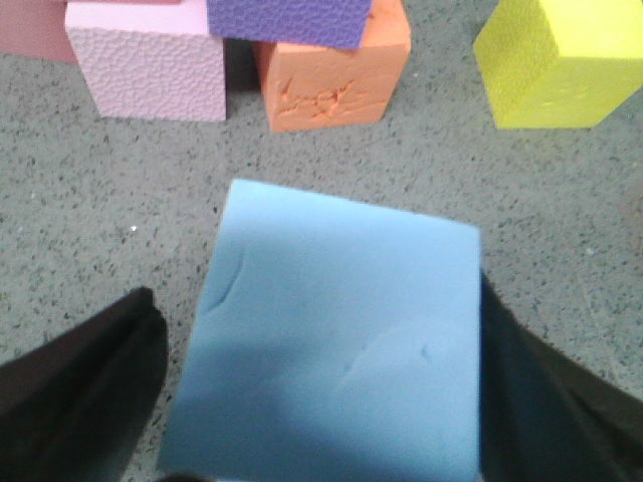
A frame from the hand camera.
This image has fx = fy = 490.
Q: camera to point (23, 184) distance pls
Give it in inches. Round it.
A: 9
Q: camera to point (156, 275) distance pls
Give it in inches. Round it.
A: 8
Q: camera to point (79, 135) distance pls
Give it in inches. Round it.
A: 9
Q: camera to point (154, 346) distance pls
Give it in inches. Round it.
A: 4
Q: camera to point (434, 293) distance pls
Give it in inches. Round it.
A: 4
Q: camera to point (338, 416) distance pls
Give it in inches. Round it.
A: 4
